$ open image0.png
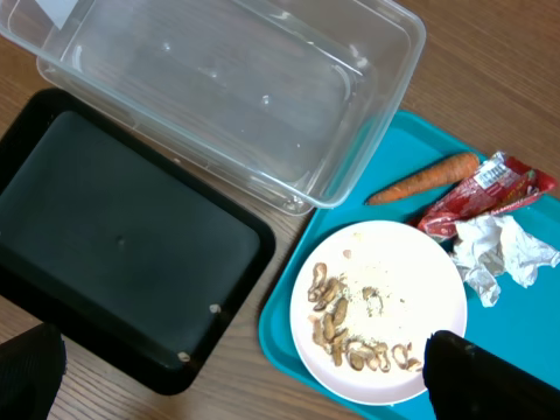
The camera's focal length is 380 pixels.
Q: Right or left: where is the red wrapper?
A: right
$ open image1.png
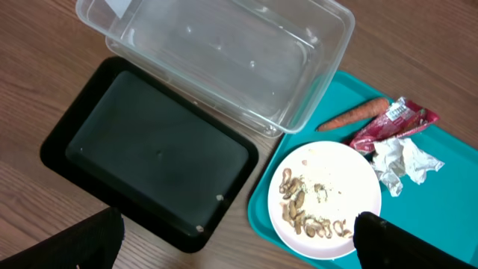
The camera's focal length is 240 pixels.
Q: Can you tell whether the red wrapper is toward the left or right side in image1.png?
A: right
